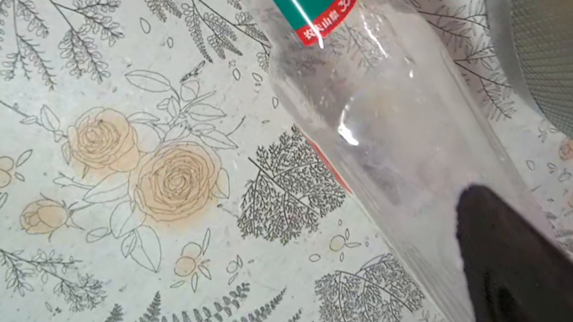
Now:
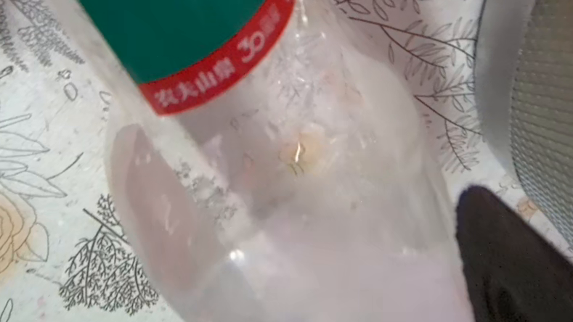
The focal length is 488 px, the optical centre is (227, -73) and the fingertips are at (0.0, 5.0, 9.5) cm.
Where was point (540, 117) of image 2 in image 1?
[534, 53]
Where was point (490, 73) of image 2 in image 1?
[500, 37]
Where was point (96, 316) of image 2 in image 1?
[262, 245]
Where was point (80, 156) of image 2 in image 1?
[244, 118]
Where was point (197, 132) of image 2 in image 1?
[324, 50]
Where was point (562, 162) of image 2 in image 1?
[552, 77]
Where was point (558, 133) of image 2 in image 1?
[548, 61]
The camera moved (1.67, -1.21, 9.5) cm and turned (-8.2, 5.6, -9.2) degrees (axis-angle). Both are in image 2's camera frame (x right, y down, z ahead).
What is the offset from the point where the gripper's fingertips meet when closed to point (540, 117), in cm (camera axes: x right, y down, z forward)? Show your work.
Match in image 1: (534, 53)
Lens distortion: small
Without the rotation = (534, 53) rotated by (8.2, -5.6, 9.2) degrees = (447, 16)
Disparity in y = 16 - 117 = -101 px
Pixels from centre = 16 - (-73) = 89 px
Depth = (focal length · move down - pixels from centre · move ahead) / disparity = (488 · (-1.21) - 89 · 9.5) / (-101) = (-590.48 - 845.5) / (-101) = -1435.98 / (-101) = 14.2 cm
Right of the camera ≈ 9.1 cm
Down from the camera ≈ 5.2 cm
Offset = (right, down, depth) - fingertips = (9.1, 5.2, 14.2) - (0.0, 5.0, 9.5) = (9.1, 0.2, 4.7) cm
Would the fingertips close on that exact spot? no
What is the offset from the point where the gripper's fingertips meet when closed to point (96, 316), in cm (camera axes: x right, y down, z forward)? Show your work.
Match in image 1: (262, 245)
Lens distortion: small
Without the rotation = (262, 245) rotated by (8.2, -5.6, 9.2) degrees = (171, 152)
Disparity in y = 152 - 316 = -164 px
Pixels from centre = 152 - (-73) = 225 px
Depth = (focal length · move down - pixels from centre · move ahead) / disparity = (488 · (-1.21) - 225 · 9.5) / (-164) = (-590.48 - 2137.5) / (-164) = -2727.98 / (-164) = 16.6 cm
Right of the camera ≈ -4.4 cm
Down from the camera ≈ 12.4 cm
Offset = (right, down, depth) - fingertips = (-4.4, 12.4, 16.6) - (0.0, 5.0, 9.5) = (-4.4, 7.4, 7.1) cm
Would the fingertips close on that exact spot? no
